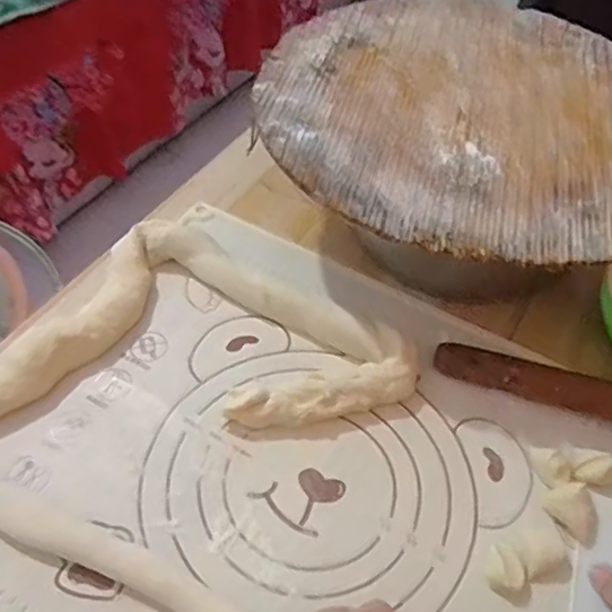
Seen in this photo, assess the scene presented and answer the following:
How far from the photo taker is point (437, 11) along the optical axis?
632 mm

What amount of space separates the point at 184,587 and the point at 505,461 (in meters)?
0.24

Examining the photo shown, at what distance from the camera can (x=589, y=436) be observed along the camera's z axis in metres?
0.47

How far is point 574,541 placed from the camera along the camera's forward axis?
0.42 m

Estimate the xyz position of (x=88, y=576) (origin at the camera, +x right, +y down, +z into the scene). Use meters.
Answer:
(-0.139, 0.173, 0.390)

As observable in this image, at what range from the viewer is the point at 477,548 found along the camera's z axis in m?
0.41

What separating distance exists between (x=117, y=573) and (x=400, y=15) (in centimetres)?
54.5

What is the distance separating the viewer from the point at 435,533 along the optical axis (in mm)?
418

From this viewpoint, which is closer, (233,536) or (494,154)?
(233,536)

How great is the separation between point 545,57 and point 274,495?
1.501ft

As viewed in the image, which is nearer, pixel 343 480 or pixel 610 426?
pixel 343 480

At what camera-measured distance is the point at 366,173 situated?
18.24 inches

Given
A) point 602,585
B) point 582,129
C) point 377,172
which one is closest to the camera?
point 602,585

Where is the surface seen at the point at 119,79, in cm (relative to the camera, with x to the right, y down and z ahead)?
(-33.6, -40.4, 117.7)

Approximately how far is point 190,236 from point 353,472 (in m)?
0.25

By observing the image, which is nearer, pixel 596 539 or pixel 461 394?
pixel 596 539

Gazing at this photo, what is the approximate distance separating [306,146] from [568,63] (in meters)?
0.28

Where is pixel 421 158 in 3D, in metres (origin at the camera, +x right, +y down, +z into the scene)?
(0.086, -0.108, 0.479)

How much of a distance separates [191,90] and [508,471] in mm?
1278

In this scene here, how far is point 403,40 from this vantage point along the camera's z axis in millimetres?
592

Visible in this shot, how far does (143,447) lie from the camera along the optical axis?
449mm

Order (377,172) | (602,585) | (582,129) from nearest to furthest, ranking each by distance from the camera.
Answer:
(602,585) → (377,172) → (582,129)

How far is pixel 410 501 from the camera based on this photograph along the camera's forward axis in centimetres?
43.3
